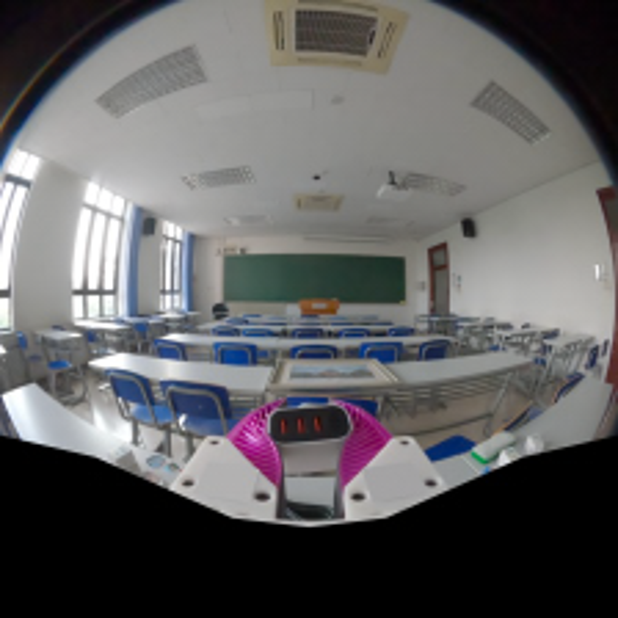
Between the surface at column 376, row 285 and the surface at column 252, row 291, the distance is 370 cm.
Seen from the camera, the surface at column 437, row 249 lies at a depth of 615 cm.
Relative to the camera, the surface at column 376, row 285 sits at a depth of 711 cm.
The estimated depth of the surface at column 136, row 429 from the camera is 110 cm.
The scene depth at the surface at column 268, row 310 is 690 cm.
The surface at column 252, row 291 has a depth from the camera of 688 cm.
